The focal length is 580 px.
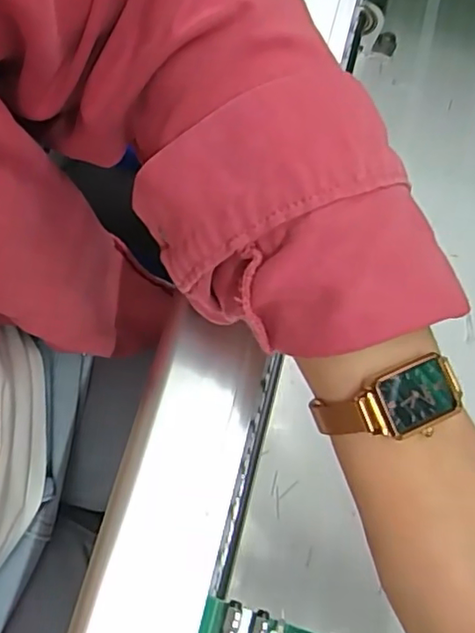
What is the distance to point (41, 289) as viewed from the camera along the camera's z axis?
0.852 ft

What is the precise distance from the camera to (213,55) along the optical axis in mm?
185

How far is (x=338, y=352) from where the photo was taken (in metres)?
0.193

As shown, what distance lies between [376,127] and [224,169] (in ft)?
0.188

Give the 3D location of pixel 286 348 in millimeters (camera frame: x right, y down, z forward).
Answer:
(16, 9, 204)

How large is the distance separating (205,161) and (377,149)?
58 millimetres

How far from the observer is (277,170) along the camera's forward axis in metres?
0.182

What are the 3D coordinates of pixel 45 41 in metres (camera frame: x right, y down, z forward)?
(-0.061, -0.088, 0.172)

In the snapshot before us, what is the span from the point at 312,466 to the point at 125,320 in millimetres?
153

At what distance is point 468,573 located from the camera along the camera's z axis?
19.0 centimetres

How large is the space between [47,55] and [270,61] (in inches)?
2.89

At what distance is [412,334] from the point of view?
19.5cm

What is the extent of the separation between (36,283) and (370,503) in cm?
16.1

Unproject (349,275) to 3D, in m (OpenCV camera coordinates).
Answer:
(0.034, -0.014, 0.187)

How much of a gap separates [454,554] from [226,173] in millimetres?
135

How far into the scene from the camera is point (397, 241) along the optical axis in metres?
0.200

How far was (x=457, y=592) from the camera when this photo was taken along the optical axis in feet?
0.630

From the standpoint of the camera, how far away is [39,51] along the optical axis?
0.573ft
